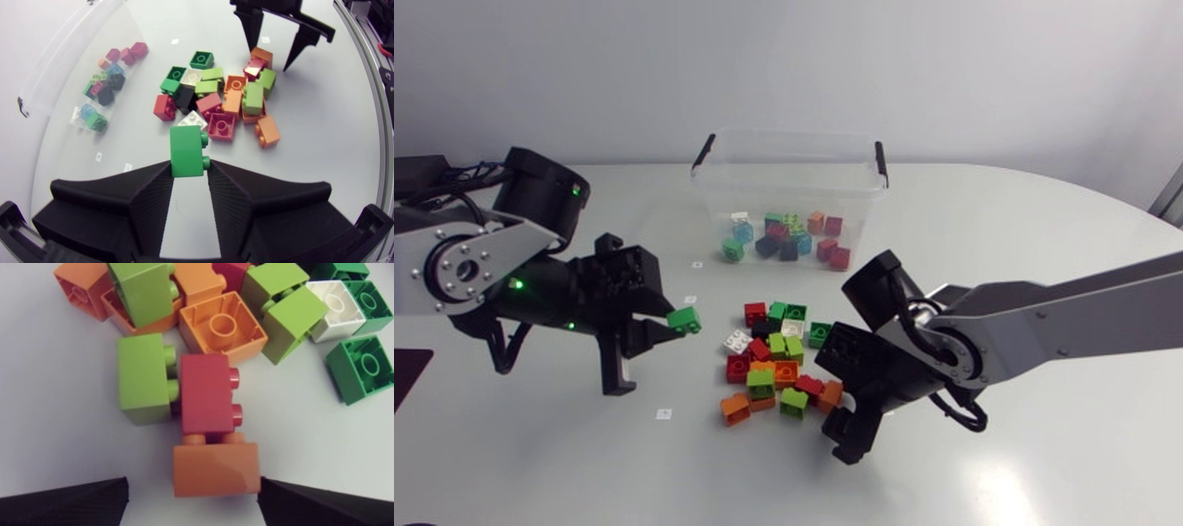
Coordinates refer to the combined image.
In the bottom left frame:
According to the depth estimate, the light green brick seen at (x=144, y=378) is 0.10 m from the camera.
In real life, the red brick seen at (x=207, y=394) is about 0.03 m long.
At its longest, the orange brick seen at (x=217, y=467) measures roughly 0.03 m.
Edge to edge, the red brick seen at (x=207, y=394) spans 0.02 m.
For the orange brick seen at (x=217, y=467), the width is 0.02 m.
